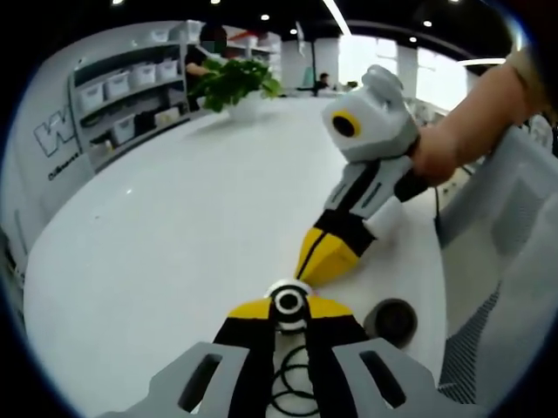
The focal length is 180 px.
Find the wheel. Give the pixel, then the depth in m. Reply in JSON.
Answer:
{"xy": [288, 301], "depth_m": 0.118}

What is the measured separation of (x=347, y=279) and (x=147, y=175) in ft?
1.615

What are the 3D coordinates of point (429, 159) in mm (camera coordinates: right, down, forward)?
(140, -53, 135)

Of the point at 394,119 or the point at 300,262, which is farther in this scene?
the point at 300,262

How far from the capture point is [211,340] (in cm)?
11.3

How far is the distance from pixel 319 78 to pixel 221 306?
4655 millimetres

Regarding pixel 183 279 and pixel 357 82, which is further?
pixel 357 82

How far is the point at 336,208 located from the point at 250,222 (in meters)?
0.104

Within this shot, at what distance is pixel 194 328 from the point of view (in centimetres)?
11.9

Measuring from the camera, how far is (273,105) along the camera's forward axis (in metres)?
1.037

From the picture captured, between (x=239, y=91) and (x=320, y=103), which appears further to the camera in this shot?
(x=320, y=103)

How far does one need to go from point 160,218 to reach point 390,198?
28.8 cm

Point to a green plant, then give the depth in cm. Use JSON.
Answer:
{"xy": [233, 80], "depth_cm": 52.6}

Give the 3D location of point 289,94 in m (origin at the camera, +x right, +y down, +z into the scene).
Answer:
(0.036, -1.274, 1.685)

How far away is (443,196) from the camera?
0.235 meters

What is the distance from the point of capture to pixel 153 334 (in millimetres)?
108

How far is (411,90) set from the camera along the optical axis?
3.098 meters

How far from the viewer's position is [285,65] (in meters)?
3.485

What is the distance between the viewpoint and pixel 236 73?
0.510m
